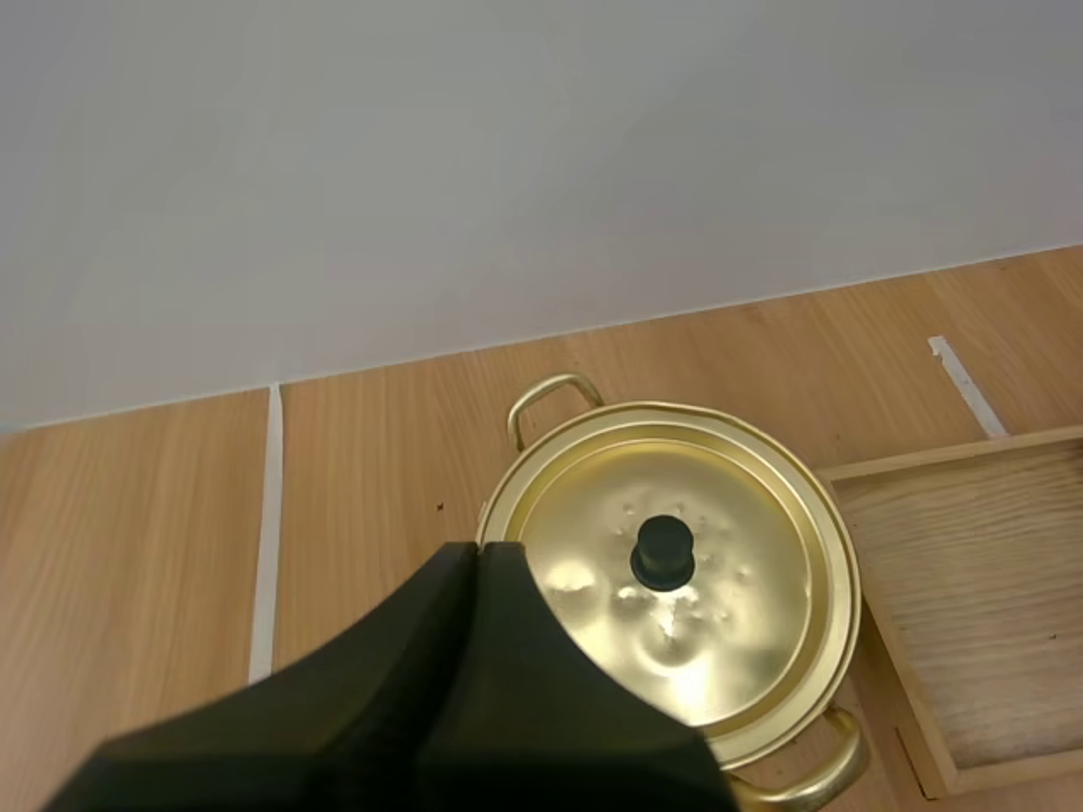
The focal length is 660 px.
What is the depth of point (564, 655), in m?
0.079
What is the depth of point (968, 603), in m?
0.337
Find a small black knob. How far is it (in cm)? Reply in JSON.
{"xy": [664, 562], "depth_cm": 26.7}
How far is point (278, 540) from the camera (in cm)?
39.4
